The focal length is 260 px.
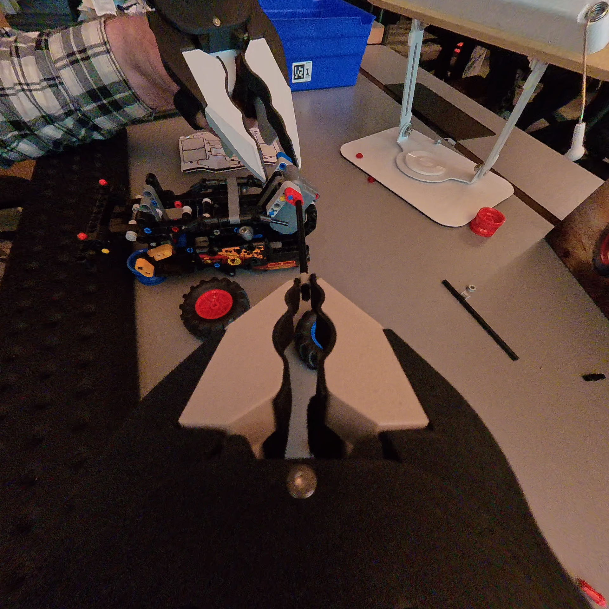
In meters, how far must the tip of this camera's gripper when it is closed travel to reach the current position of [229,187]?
0.122

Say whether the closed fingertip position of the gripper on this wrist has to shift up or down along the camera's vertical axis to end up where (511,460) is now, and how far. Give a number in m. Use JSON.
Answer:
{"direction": "down", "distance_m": 0.127}

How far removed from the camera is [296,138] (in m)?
0.215

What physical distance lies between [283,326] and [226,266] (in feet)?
0.528

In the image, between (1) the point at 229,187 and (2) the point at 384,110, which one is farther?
(2) the point at 384,110

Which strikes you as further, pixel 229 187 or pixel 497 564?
pixel 229 187

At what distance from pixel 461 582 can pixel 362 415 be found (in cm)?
3.2

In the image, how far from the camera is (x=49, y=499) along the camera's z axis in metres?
0.141

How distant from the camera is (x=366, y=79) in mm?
578

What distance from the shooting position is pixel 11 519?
0.136 m

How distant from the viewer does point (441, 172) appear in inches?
14.40

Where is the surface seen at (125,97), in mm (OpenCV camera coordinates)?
(-189, -219, 271)

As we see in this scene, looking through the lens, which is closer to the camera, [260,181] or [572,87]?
[260,181]

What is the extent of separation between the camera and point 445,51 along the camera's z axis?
2.102 metres

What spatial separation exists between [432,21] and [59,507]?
495 millimetres

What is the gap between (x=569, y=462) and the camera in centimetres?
18.5

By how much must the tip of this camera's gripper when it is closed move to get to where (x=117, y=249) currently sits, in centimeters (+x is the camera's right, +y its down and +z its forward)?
(-18.1, -3.8, 9.4)

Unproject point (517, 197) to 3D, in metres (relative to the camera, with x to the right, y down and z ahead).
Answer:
(0.303, -0.152, 0.364)

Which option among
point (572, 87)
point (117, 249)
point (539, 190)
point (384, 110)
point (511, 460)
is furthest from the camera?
point (572, 87)

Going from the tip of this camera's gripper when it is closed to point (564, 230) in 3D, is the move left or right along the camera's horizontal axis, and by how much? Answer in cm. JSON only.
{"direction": "right", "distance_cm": 29.9}

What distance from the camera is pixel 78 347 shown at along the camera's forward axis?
0.188 m

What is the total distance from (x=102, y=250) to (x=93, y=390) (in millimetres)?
100

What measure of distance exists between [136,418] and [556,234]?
1.410 ft

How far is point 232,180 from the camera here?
0.219 meters

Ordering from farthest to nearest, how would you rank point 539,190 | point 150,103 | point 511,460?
1. point 539,190
2. point 150,103
3. point 511,460

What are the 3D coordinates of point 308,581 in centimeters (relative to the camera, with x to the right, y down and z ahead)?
(0.1, 4.1, 3.8)
